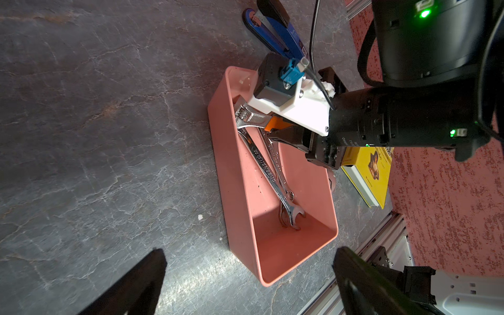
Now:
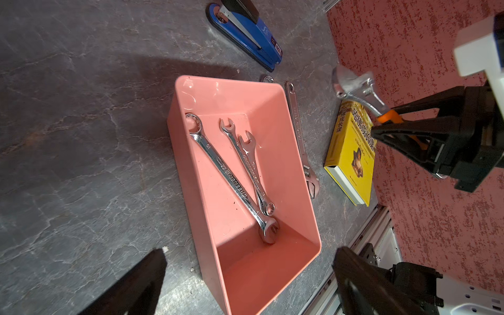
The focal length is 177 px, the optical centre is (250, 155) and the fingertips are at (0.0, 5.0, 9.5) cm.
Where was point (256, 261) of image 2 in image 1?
[276, 240]
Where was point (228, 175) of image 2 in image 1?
[259, 160]
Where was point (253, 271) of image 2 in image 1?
[274, 247]
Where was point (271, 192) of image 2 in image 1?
[290, 181]
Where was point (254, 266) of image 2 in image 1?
[275, 244]
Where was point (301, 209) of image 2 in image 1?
[320, 199]
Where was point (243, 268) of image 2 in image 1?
[266, 244]
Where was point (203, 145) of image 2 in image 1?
[240, 131]
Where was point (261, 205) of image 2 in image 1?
[284, 191]
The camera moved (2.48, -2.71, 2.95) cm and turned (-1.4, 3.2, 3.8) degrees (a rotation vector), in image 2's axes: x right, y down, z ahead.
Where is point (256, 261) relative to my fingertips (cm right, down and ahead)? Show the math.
Same point in image 1: (276, 240)
Lens distortion: small
Corrected for the turn = (276, 240) rotated by (1.4, -3.2, -3.8) degrees = (271, 233)
Shift in y = 233 - 261 = -28 px
Pixels from centre = 233 - 155 = 78 px
Depth = (focal length · move down - pixels from centre · move ahead) / shift = (177 · (-2.71) - 78 · 2.95) / (-28) = (-479.67 - 230.1) / (-28) = -709.77 / (-28) = 25.3 cm
Right of the camera ≈ 0.8 cm
Down from the camera ≈ 14.1 cm
From the fingertips = (right, down, depth) - fingertips = (0.8, 14.1, 25.3) - (0.0, 5.0, 9.5) = (0.8, 9.1, 15.8) cm
Would the fingertips close on that exact spot? no
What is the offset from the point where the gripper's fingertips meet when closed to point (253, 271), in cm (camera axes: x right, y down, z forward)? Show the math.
Same point in image 1: (274, 247)
Lens distortion: small
Corrected for the turn = (274, 247) rotated by (1.4, -3.2, -3.8) degrees = (270, 240)
Shift in y = 240 - 271 = -31 px
Pixels from centre = 240 - 155 = 85 px
Depth = (focal length · move down - pixels from centre · move ahead) / shift = (177 · (-2.71) - 85 · 2.95) / (-31) = (-479.67 - 250.75) / (-31) = -730.42 / (-31) = 23.6 cm
Right of the camera ≈ 0.4 cm
Down from the camera ≈ 14.5 cm
From the fingertips = (right, down, depth) - fingertips = (0.4, 14.5, 23.6) - (0.0, 5.0, 9.5) = (0.4, 9.5, 14.1) cm
Would the fingertips close on that exact spot? no
